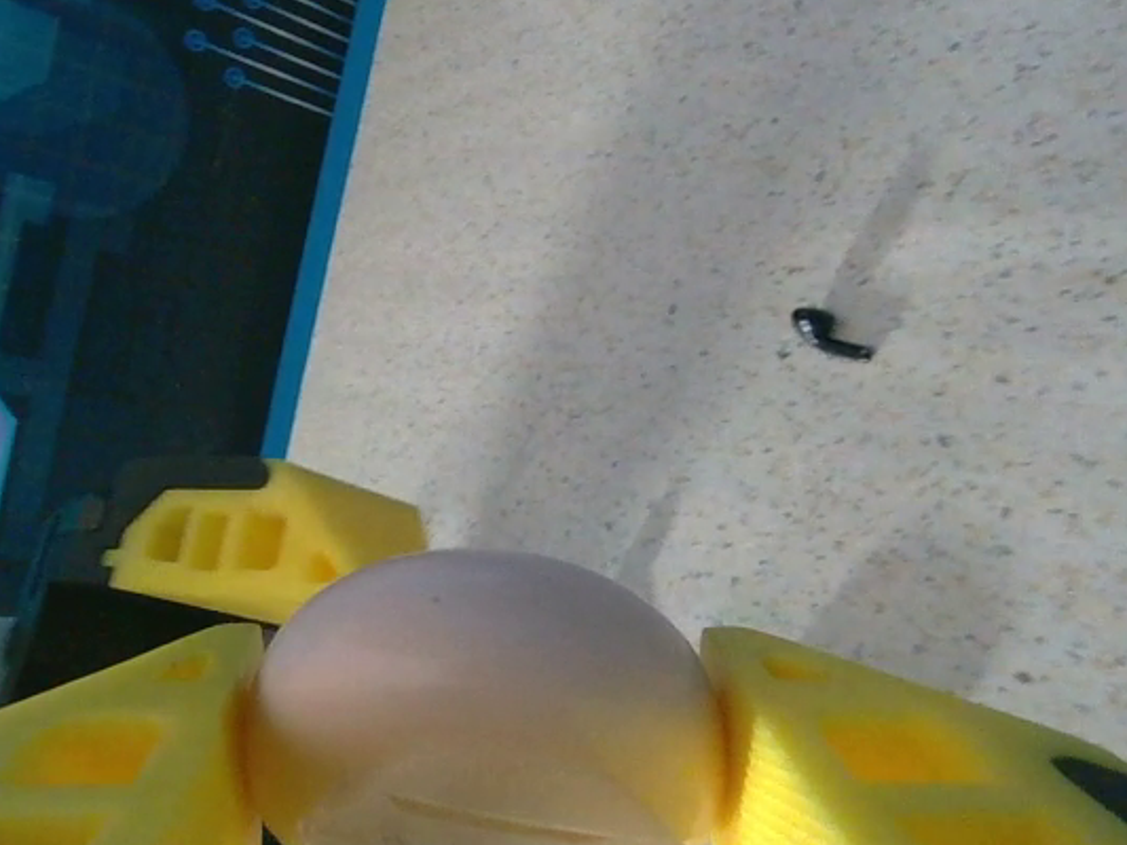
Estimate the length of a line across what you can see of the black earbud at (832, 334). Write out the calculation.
Real span ~ 3.2 cm
Opposite edges: (791, 314), (872, 355)
Span in pixels = sqrt((872 - 791)**2 + (355 - 314)**2) = 91 px
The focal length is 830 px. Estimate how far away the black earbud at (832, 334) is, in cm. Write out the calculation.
Distance from the camera = focal length * real span / span in pixels = 830 * 3.2 / 91 = 29.2 cm
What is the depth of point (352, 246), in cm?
67.7
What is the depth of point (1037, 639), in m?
0.242
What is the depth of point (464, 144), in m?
0.566
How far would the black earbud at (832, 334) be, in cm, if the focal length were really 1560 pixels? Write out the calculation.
Distance from the camera = focal length * real span / span in pixels = 1560 * 3.2 / 91 = 54.9 cm
